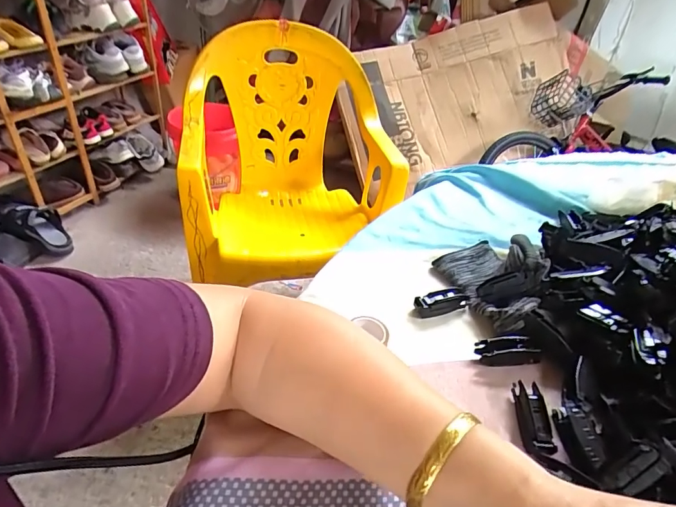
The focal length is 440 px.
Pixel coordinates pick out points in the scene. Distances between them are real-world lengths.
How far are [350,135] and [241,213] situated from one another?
1061 millimetres

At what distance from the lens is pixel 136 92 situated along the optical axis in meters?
2.400

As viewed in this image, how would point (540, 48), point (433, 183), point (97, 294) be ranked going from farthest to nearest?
1. point (540, 48)
2. point (433, 183)
3. point (97, 294)

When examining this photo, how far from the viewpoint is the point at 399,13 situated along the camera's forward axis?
7.264 feet

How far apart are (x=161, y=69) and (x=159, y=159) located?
1.938ft

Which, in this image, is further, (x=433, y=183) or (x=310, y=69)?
(x=310, y=69)

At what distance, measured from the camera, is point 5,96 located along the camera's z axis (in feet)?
5.050

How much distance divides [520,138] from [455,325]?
5.733 ft

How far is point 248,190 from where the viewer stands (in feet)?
4.540

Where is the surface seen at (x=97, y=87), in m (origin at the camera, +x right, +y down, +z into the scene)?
(-1.050, -0.723, 1.903)

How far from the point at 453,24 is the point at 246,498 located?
226.5cm

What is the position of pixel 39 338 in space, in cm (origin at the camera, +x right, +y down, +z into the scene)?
(-12.8, 3.7, 18.8)

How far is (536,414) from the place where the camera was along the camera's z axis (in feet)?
0.958

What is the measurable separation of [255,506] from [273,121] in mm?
1294

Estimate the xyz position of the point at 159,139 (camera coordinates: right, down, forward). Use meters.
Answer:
(-0.965, -0.616, 2.352)

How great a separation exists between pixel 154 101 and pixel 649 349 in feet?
8.198

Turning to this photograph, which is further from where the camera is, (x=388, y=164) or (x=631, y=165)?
(x=388, y=164)

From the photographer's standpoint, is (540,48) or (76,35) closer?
(76,35)

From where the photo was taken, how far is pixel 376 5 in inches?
86.21

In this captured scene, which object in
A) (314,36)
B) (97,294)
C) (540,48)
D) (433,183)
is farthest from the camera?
(540,48)

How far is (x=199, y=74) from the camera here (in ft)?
3.916

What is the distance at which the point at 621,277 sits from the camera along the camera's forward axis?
35.2 centimetres

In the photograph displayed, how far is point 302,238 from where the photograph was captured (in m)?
1.329
